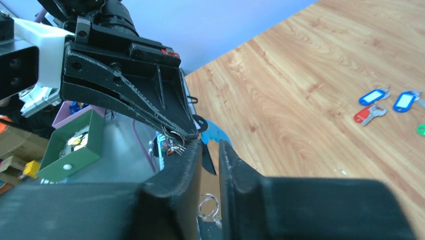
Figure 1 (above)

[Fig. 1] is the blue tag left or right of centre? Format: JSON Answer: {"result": "right"}
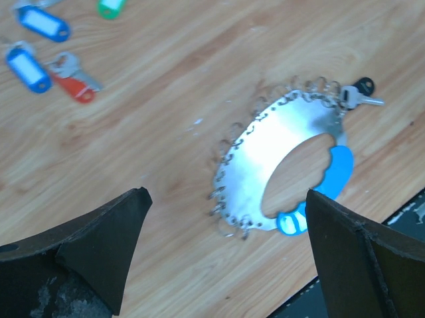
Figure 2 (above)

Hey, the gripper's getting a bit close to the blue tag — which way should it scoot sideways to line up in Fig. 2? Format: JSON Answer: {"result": "left"}
